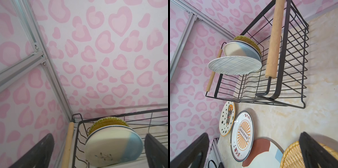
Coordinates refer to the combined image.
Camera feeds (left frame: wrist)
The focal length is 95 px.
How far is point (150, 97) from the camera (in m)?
0.448
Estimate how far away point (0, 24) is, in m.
0.253
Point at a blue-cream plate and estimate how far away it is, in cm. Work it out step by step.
Pixel: (112, 146)
Edge pixels: (84, 150), (141, 139)
Span in pixels = √((141 - 84)² + (150 - 139)²) = 58 px
Real span ≈ 19.3 cm
Distance = focal length × real span / span in pixels = 95 × 19.3 / 58 = 31.6 cm
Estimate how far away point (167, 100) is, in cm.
44.5
